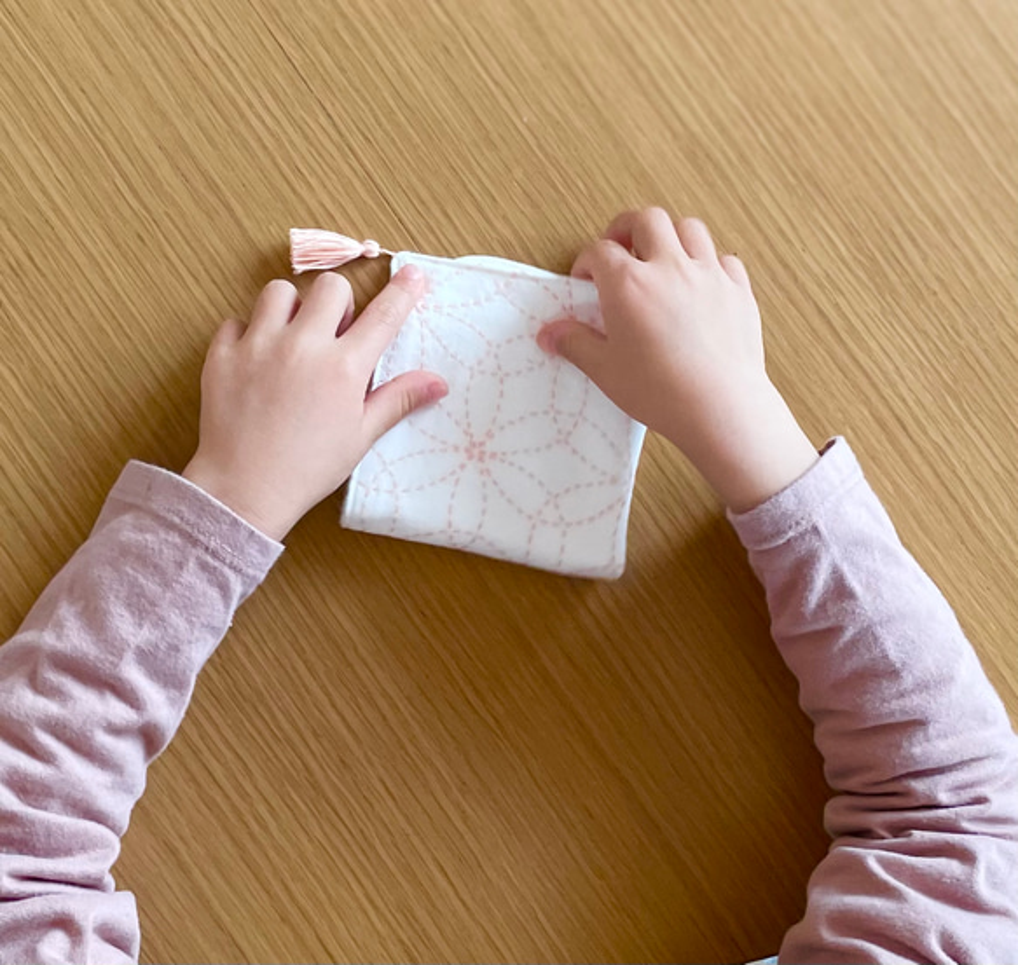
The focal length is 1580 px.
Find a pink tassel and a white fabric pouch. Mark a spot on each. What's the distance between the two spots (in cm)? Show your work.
Pink tassel: at (327, 250), depth: about 61.9 cm
White fabric pouch: at (502, 430), depth: about 62.5 cm
Difference in the image plane: about 9.8 cm
Depth difference = 62.5 - 61.9 = 0.6 cm
Total distance = sqrt(difference in the image plane^2 + depth difference^2) = sqrt(9.8^2 + 0.6^2) = 9.8 cm
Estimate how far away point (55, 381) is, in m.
0.61
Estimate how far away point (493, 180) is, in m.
0.63
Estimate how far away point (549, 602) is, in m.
0.63
